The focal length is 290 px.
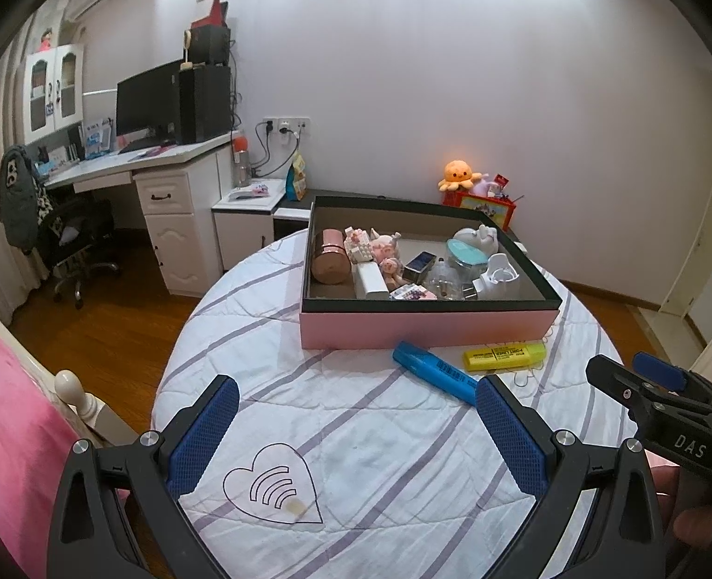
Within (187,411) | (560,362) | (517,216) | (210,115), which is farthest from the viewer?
(517,216)

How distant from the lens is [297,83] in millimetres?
1096

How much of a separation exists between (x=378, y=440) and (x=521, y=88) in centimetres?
159.6

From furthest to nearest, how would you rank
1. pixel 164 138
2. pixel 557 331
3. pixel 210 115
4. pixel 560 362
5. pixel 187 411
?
pixel 164 138
pixel 210 115
pixel 557 331
pixel 560 362
pixel 187 411

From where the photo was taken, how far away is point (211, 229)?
3.825 feet

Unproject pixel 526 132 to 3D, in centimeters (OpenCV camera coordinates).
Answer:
(88.7, -81.8, 113.1)

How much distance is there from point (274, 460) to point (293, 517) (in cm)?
4.4

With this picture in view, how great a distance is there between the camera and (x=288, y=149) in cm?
129.4

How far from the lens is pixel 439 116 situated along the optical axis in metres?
1.159

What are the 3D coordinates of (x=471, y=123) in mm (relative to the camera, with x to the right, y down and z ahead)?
(567, -817, 1160)

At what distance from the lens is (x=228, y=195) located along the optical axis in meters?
1.183

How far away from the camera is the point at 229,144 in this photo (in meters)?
1.157

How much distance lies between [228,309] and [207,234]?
3.418ft

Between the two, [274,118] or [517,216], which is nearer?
[274,118]

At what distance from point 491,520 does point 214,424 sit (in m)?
0.195

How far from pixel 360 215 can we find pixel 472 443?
13.31 inches

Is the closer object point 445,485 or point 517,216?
point 445,485

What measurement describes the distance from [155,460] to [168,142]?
1488 millimetres

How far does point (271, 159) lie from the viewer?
1.331m

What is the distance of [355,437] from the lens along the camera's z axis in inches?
7.55

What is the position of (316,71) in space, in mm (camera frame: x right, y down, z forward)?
(-186, -1031, 1057)

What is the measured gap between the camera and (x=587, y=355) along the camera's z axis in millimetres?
266

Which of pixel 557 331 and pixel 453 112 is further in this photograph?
pixel 453 112
